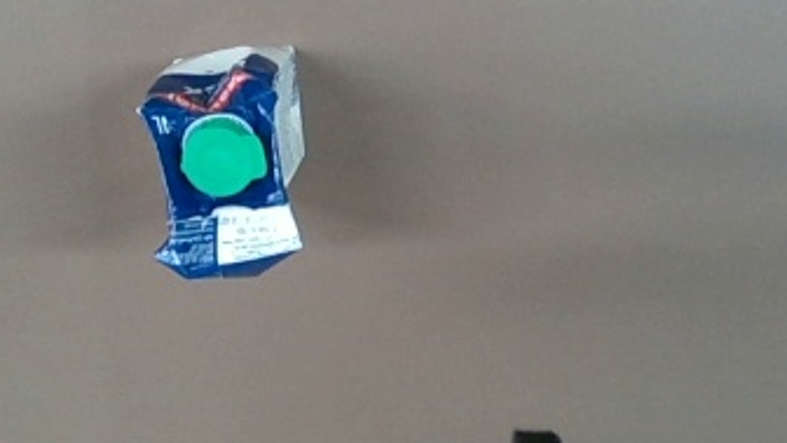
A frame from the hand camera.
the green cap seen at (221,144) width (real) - 0.03 meters
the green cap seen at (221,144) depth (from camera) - 0.37 meters
